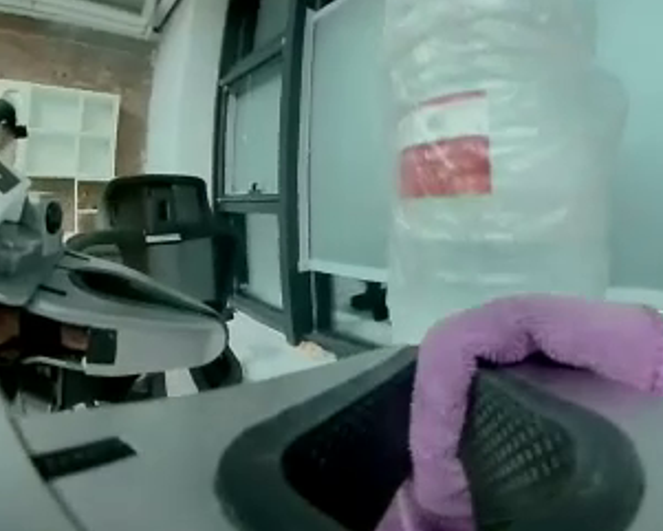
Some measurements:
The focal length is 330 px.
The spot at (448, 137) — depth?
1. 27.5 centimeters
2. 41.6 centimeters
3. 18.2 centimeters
1
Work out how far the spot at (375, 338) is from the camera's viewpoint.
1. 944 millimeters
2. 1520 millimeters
2
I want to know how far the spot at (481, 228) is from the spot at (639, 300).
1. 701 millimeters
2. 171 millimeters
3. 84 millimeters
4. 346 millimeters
1
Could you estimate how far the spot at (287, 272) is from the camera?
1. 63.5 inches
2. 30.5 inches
1
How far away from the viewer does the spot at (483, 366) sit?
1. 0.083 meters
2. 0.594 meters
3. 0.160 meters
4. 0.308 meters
1
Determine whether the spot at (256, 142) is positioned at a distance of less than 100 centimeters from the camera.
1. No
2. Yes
1
